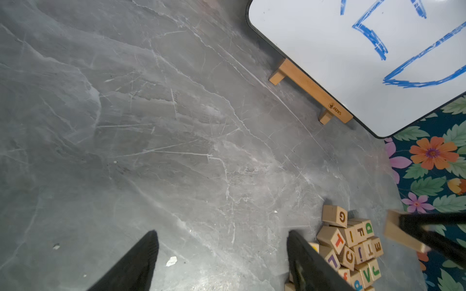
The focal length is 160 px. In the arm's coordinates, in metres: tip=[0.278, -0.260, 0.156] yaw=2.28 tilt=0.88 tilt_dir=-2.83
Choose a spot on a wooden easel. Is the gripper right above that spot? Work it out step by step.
Wooden easel: at (288, 70)
Spot straight below the gripper: (180, 220)
Error right in the image ≈ 0.175 m
Error up in the image ≈ 0.247 m
Image right, in the arm's axes = (cos(yaw), sin(yaw)) = (cos(2.28), sin(2.28)) = (-0.651, 0.759)
Image up, in the arm's axes = (-sin(yaw), cos(yaw)) = (-0.759, -0.651)
Move = error right × image right + error up × image up = 0.175 × (-0.651, 0.759) + 0.247 × (-0.759, -0.651) = (-0.301, -0.028) m
Target = tip + move = (0.278, -0.260) + (-0.301, -0.028) = (-0.023, -0.288) m
Distance to move = √((-0.301)² + (-0.028)²) = 0.302 m
Lined up (within 0.02 m)? 0.302 ≥ 0.02, so no
